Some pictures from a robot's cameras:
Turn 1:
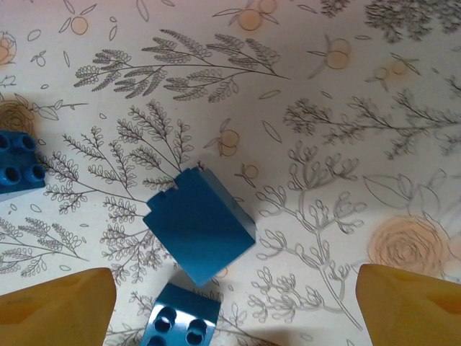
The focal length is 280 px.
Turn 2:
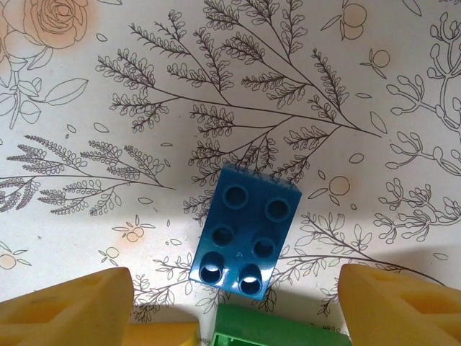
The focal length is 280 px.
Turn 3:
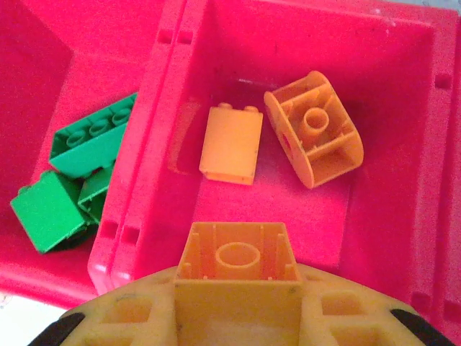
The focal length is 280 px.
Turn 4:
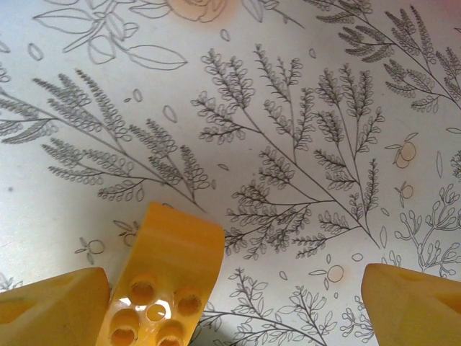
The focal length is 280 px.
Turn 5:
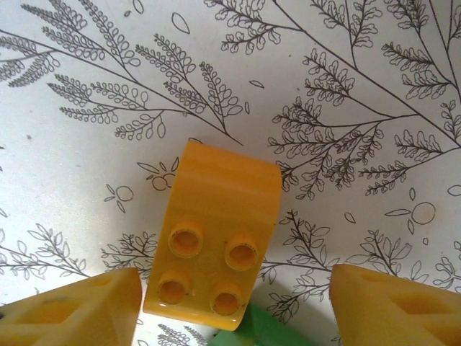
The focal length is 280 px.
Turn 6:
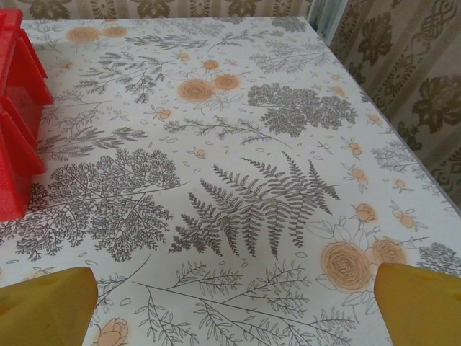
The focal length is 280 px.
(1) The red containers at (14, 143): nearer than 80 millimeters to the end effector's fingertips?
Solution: No.
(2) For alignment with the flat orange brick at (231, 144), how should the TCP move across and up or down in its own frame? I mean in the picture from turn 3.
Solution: Left by 1 millimeter / up by 18 millimeters.
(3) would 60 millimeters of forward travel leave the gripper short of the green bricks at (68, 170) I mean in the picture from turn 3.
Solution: Yes.
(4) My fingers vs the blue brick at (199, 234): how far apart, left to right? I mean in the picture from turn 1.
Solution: Left by 15 millimeters.
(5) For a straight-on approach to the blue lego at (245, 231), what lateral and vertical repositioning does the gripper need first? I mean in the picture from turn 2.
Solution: Right by 4 millimeters / up by 3 millimeters.
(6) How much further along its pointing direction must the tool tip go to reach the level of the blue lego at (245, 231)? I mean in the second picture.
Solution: Roughly 22 millimeters.
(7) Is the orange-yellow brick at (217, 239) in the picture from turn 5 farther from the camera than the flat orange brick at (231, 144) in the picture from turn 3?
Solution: No.
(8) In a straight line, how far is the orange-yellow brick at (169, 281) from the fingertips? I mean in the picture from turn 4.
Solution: Roughly 23 millimeters.
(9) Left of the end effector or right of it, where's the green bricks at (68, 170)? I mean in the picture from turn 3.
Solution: Left.
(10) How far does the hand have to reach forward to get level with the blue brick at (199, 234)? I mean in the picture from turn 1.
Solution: Roughly 26 millimeters.
